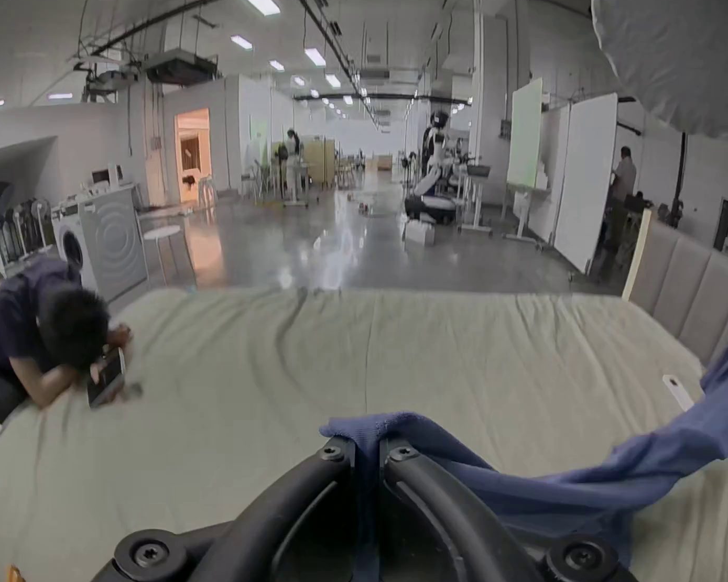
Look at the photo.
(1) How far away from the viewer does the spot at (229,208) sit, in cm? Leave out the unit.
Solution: 534.5
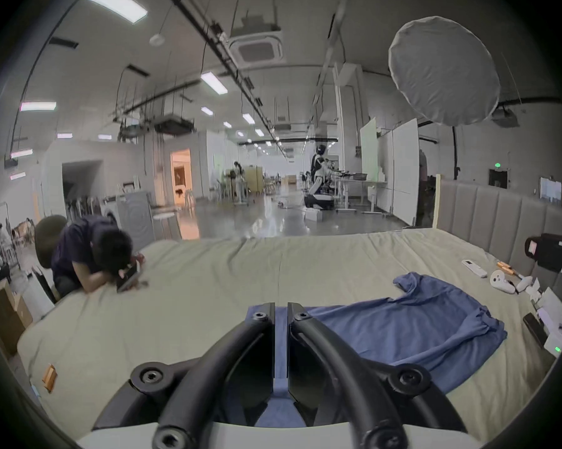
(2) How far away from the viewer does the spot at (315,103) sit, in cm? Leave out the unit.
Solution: 613.3
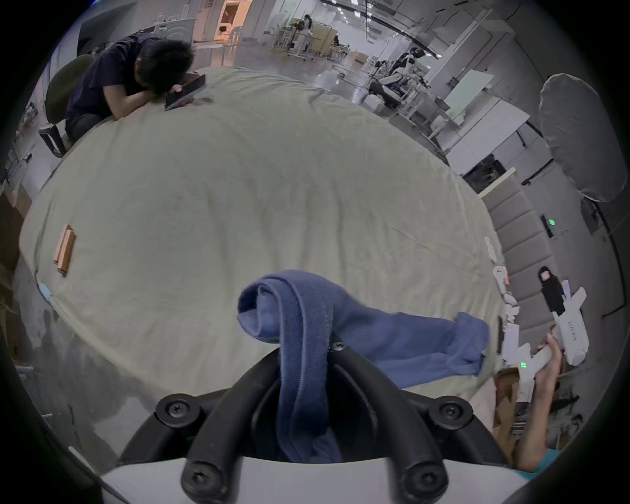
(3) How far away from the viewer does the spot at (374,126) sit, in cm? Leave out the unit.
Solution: 66.3
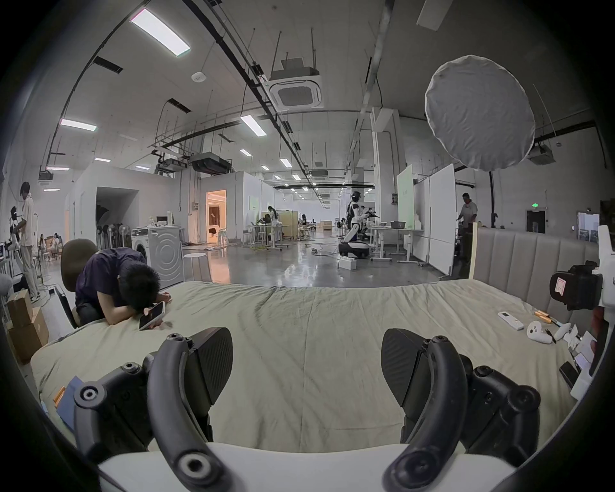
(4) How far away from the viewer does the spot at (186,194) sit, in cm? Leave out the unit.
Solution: 614.7
